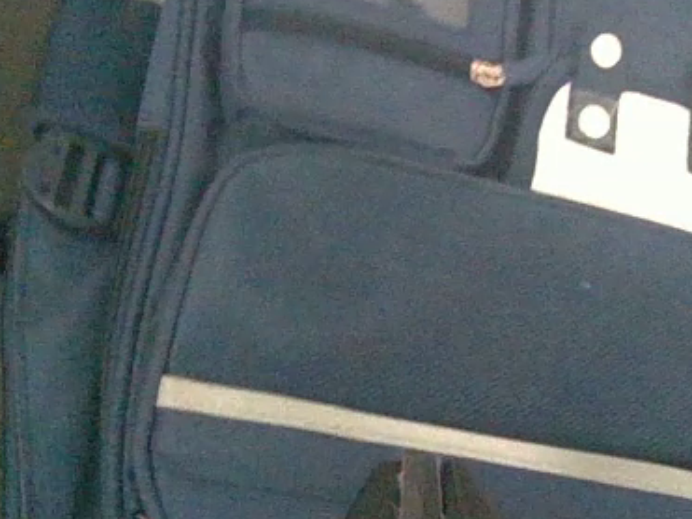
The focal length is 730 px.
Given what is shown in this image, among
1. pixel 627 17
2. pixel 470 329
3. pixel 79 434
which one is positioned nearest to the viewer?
pixel 79 434

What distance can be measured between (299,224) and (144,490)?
9.8cm

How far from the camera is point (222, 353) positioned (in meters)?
0.232

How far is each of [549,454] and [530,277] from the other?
6.8 centimetres

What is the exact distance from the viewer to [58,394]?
216mm

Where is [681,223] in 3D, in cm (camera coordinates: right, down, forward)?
(14.7, -1.6, 30.9)

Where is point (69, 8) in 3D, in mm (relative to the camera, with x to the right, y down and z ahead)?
(-98, -90, 265)

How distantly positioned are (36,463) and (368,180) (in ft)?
0.466

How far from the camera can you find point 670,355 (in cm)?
28.2

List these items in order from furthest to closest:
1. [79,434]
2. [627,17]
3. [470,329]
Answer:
[627,17], [470,329], [79,434]

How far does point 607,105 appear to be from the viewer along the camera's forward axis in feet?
1.050

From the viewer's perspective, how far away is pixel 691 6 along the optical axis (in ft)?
1.142

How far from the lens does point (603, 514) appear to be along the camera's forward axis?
244mm

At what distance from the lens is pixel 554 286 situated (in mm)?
283

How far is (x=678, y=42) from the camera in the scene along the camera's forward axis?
340 mm

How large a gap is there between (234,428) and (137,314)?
46mm

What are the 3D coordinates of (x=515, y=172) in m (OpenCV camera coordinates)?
(0.071, -0.036, 0.299)

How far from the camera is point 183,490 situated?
219mm

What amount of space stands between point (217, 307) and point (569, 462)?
13.2 cm

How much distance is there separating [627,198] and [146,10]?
0.210 m

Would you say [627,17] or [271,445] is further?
[627,17]

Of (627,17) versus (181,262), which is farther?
(627,17)

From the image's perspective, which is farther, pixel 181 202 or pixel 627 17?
pixel 627 17
